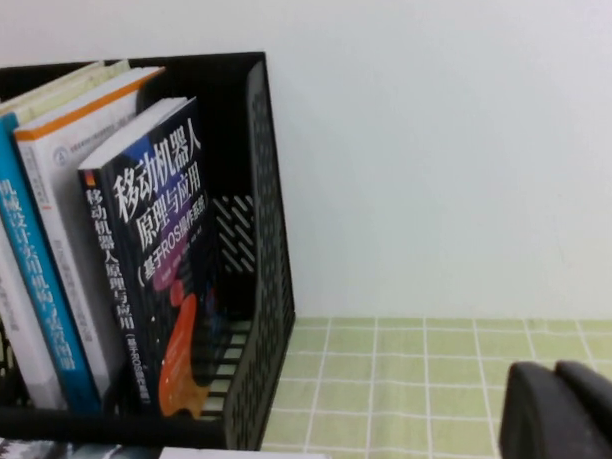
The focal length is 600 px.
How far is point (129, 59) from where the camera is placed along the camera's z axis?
0.522 meters

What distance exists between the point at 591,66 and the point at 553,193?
106 mm

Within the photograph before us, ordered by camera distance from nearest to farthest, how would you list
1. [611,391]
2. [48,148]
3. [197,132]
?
[611,391]
[48,148]
[197,132]

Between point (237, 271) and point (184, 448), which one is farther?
point (237, 271)

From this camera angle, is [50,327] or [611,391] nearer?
[611,391]

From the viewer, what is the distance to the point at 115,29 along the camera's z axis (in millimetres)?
514

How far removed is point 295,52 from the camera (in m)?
0.500

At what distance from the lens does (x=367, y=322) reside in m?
0.582

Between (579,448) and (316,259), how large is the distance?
1.622 feet

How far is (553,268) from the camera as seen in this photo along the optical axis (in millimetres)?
546

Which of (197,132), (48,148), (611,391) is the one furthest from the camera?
(197,132)

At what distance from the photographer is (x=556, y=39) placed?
1.538ft

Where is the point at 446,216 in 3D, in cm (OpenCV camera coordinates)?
(12.5, -1.2, 54.1)

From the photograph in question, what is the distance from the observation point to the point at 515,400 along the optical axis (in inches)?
4.28

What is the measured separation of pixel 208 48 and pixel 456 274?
299mm

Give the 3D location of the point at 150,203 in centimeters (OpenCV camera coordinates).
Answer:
(-10.1, -1.7, 39.3)

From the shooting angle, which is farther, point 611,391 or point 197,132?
point 197,132

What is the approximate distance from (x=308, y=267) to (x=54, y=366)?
24.8 centimetres

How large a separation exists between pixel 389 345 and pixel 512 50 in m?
0.269

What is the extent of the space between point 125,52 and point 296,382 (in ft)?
1.044

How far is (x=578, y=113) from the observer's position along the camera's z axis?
49.0 centimetres

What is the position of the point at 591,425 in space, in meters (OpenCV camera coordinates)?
(0.041, 0.028, 0.088)

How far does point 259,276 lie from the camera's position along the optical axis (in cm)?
45.3
